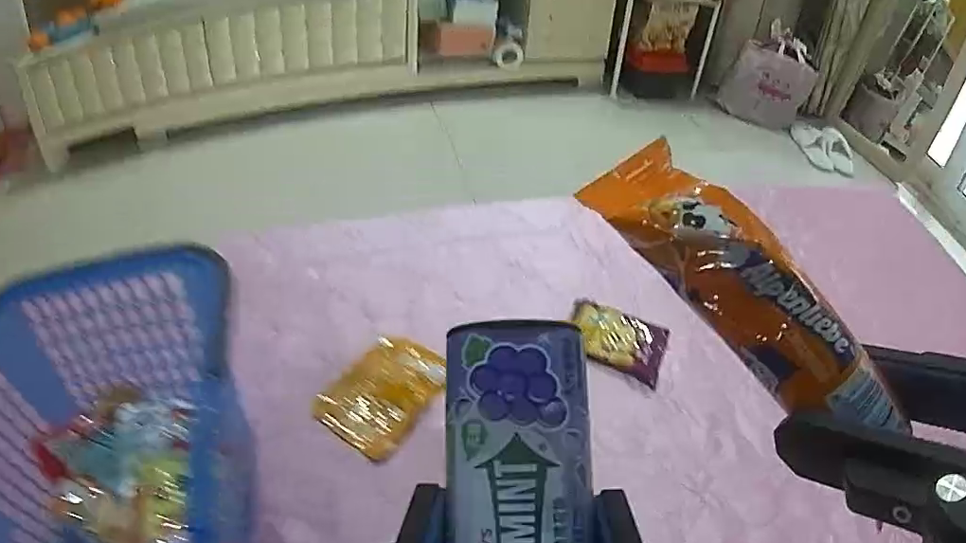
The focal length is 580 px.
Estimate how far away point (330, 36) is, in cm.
125.0
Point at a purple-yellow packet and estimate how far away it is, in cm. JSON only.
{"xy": [621, 340], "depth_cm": 39.6}
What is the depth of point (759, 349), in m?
0.13
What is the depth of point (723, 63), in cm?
156.9
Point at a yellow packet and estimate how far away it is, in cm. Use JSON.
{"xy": [380, 397], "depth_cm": 35.4}
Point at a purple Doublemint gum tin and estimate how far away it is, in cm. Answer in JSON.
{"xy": [519, 520], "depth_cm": 10.7}
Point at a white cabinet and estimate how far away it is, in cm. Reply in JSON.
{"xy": [223, 46], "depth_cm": 115.8}
